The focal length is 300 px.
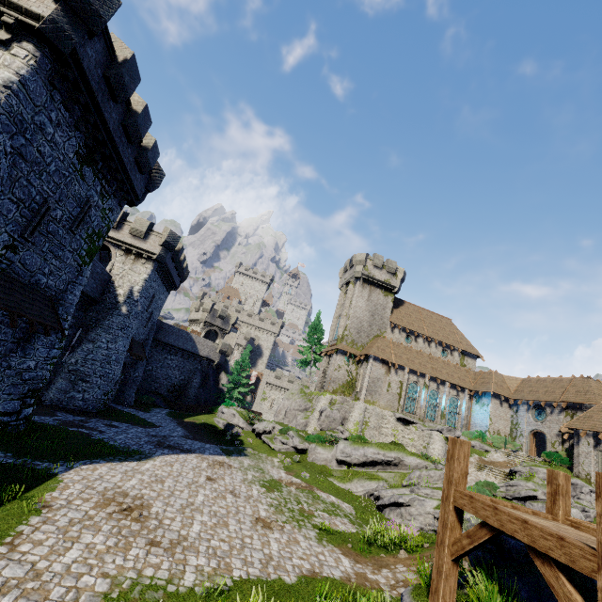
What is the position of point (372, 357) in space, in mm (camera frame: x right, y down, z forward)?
(8786, 6948, 36750)

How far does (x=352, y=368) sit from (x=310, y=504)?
77.5ft

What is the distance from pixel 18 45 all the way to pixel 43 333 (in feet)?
39.4

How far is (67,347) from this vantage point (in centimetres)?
2523

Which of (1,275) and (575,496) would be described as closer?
(1,275)

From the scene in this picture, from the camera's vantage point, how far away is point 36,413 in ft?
62.7

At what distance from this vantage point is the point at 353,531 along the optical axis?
14133 millimetres

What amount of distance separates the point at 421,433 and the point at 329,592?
28.3 metres

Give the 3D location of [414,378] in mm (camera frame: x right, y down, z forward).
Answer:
(14215, 9732, 37750)

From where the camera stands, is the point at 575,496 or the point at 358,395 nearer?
the point at 575,496

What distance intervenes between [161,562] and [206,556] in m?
1.39

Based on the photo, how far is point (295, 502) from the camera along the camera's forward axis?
16.0 metres

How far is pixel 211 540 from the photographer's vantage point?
9555mm

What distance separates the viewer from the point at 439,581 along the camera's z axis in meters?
6.13

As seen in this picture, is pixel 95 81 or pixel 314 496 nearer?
pixel 95 81

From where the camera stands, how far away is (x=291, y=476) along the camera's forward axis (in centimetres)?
2128

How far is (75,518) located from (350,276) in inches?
1565

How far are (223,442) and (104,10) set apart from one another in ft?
95.7

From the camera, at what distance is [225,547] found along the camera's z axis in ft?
30.8

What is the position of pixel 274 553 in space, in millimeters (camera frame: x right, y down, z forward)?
(-889, 8371, 9977)

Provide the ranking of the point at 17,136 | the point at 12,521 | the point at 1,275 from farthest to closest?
the point at 1,275, the point at 17,136, the point at 12,521

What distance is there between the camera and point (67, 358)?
81.4 ft

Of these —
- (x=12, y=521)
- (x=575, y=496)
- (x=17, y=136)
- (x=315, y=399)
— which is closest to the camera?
(x=12, y=521)
